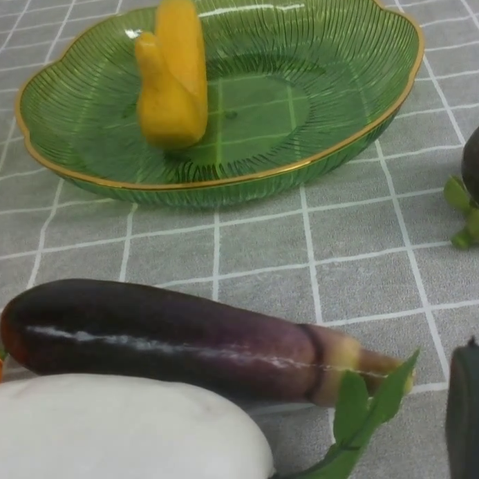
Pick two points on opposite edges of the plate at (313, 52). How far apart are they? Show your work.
Real size ~ 23.5 cm
Edges: (34, 157), (420, 30)
Size in the image = sqrt((420 - 34)**2 + (157 - 30)**2) = 406 px
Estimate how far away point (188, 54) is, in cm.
38.6
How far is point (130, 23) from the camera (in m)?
0.46
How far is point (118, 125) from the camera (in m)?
0.42
